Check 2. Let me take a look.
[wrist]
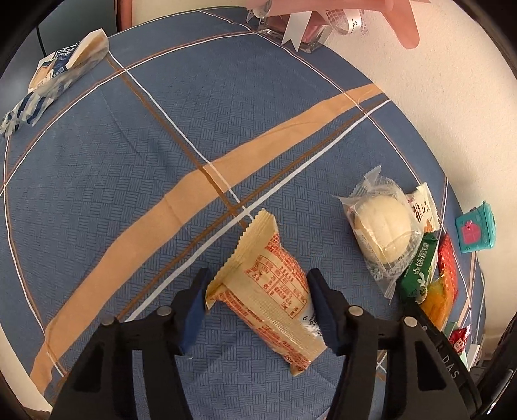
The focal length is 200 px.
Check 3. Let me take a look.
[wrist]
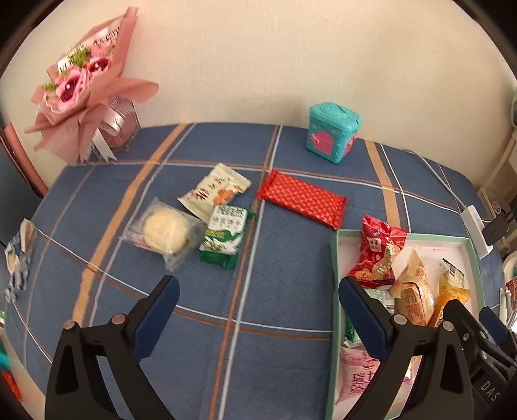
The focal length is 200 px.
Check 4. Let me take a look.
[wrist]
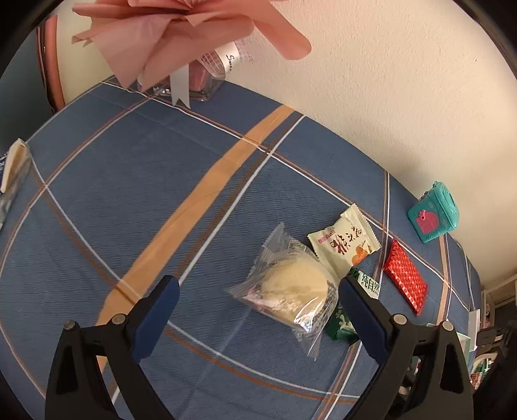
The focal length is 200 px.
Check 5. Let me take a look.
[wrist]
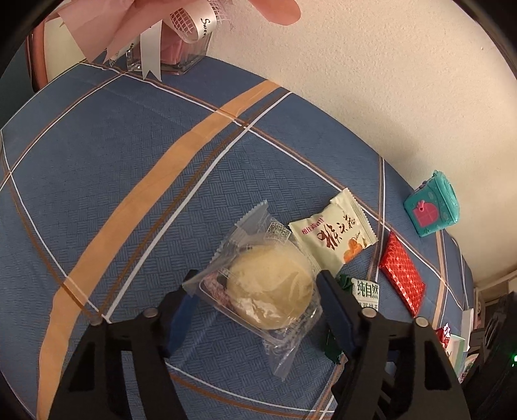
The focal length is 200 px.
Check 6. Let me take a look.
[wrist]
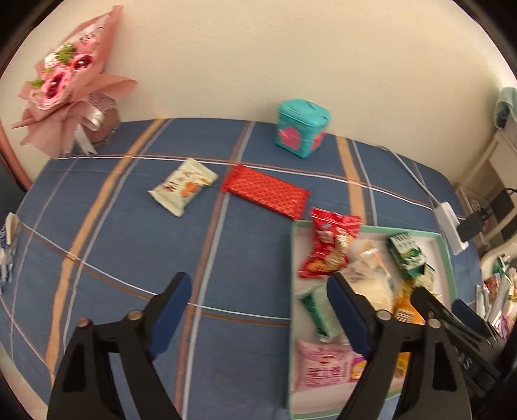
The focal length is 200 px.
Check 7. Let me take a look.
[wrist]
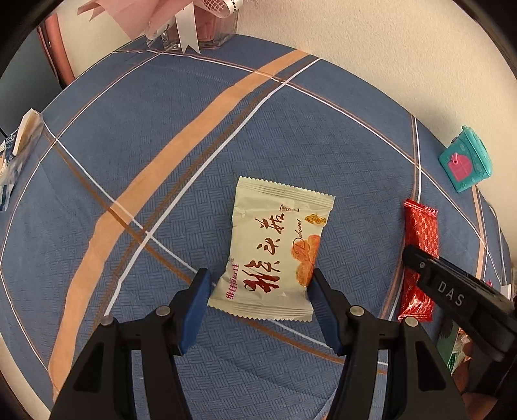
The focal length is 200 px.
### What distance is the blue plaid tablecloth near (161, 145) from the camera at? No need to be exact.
Approximately 6 inches

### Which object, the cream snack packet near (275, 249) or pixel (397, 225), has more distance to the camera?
Pixel (397, 225)

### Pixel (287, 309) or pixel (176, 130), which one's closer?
Pixel (287, 309)

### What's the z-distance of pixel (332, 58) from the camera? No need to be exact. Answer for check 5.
Approximately 8 inches

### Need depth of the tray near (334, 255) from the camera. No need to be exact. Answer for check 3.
Approximately 8 inches

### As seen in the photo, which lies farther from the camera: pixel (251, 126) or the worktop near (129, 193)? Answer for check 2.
Pixel (251, 126)

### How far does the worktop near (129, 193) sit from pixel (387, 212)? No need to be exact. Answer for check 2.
Approximately 7 inches

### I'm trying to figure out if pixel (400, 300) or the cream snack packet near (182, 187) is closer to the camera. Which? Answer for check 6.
Pixel (400, 300)

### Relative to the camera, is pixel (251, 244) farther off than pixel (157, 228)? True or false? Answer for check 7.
False

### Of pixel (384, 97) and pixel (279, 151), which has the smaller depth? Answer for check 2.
Pixel (279, 151)

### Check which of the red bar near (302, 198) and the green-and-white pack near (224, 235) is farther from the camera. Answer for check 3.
The red bar

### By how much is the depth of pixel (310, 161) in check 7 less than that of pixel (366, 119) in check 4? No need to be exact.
4 inches

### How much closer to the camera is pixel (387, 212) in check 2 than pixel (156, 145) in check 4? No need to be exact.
3 inches

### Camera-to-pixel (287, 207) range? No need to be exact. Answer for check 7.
Approximately 5 inches

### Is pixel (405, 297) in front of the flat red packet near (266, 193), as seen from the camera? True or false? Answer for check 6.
True

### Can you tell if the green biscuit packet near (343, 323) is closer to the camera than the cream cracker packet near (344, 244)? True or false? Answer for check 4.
True

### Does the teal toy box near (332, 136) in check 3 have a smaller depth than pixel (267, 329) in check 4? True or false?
False

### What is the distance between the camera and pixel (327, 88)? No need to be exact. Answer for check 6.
Approximately 13 inches

